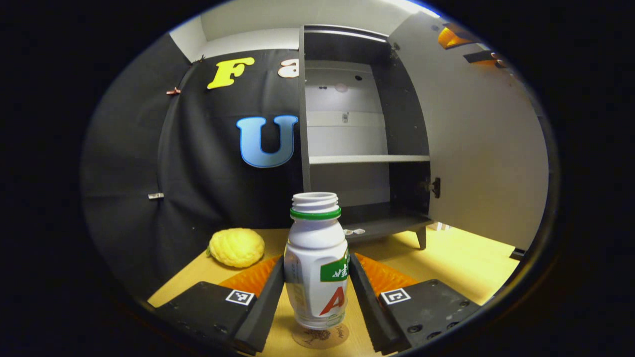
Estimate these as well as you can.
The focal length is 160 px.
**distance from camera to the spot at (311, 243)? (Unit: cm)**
The spot at (311, 243) sits about 10 cm away.

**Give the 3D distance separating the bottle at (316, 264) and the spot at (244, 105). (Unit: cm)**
About 84 cm, straight-line.

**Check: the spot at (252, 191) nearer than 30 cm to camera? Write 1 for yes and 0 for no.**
0

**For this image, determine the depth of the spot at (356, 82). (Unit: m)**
The camera is 0.60 m from the spot at (356, 82).

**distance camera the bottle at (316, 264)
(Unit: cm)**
10 cm or so.

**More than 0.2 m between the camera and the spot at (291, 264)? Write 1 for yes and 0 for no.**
0

